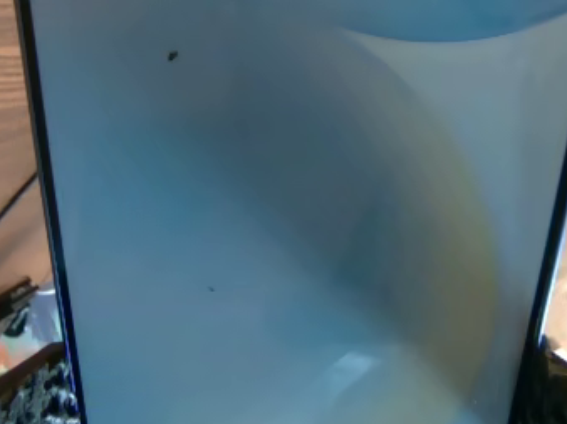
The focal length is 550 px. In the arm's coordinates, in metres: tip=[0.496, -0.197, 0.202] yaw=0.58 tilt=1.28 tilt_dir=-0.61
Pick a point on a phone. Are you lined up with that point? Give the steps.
Phone: pixel (307, 178)
Going straight down, the gripper lands at: (303, 371)
Error right in the image ≈ 0.026 m
Error up in the image ≈ 0.019 m
Image right, in the arm's axes = (cos(yaw), sin(yaw)) = (cos(0.58), sin(0.58)) = (0.836, 0.548)
Image up, in the arm's axes = (-sin(yaw), cos(yaw)) = (-0.548, 0.836)
Move = error right × image right + error up × image up = 0.026 × (0.836, 0.548) + 0.019 × (-0.548, 0.836) = (0.011, 0.030) m
New position = tip + move = (0.496, -0.197) + (0.011, 0.030) = (0.507, -0.167) m
Distance to move = √(0.011² + 0.030²) = 0.032 m
Lined up (within 0.02 m)? 0.032 ≥ 0.02, so no
